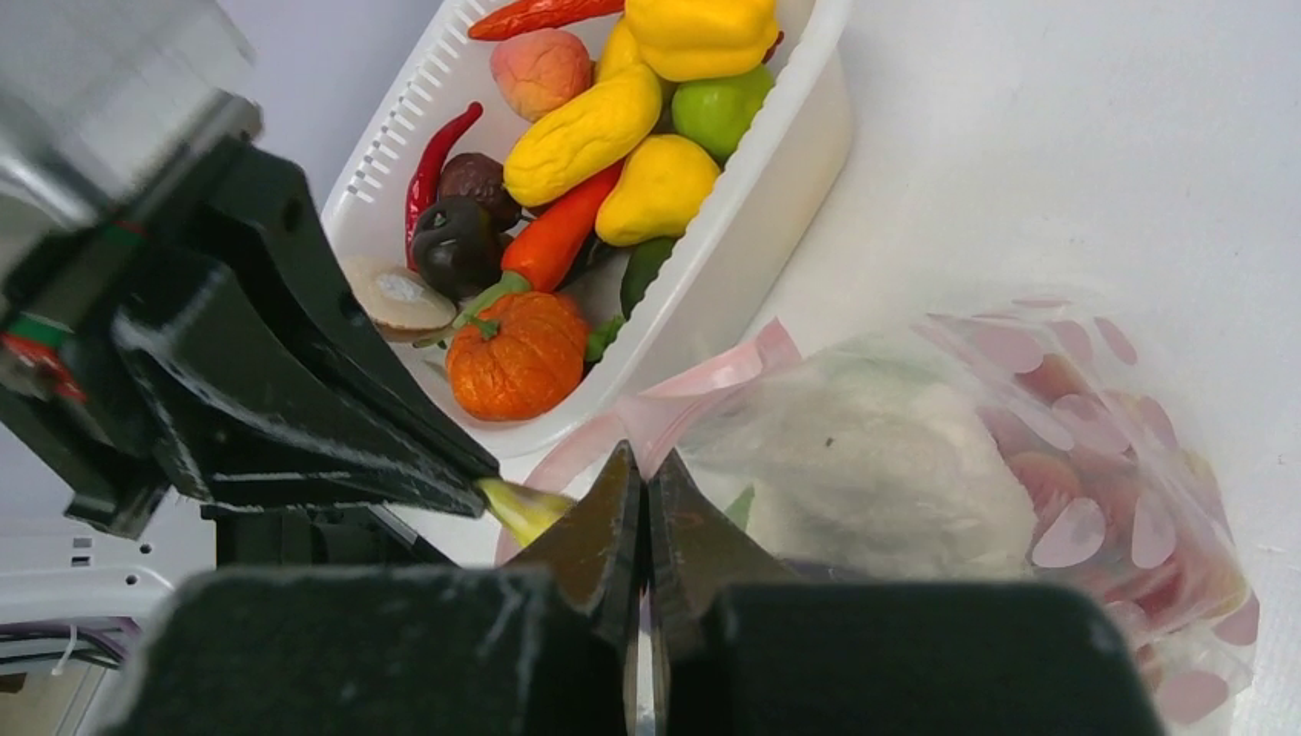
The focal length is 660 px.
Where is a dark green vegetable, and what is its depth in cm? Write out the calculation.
Location: (457, 246)
Endpoints: (433, 207), (479, 290)
Span in pixels = √((479 − 433)² + (290 − 207)²) = 95 px
True span ≈ 6.1 cm
Depth = focal length × true span / span in pixels = 660 × 6.1 / 95 = 42.4 cm
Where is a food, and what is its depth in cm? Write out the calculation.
Location: (671, 172)
Endpoints: (626, 244), (689, 141)
Span in pixels = √((689 − 626)² + (244 − 141)²) = 121 px
True span ≈ 7.9 cm
Depth = focal length × true span / span in pixels = 660 × 7.9 / 121 = 43.1 cm
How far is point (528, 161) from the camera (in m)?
0.428
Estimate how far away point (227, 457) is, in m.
0.177
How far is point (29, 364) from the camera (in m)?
0.117
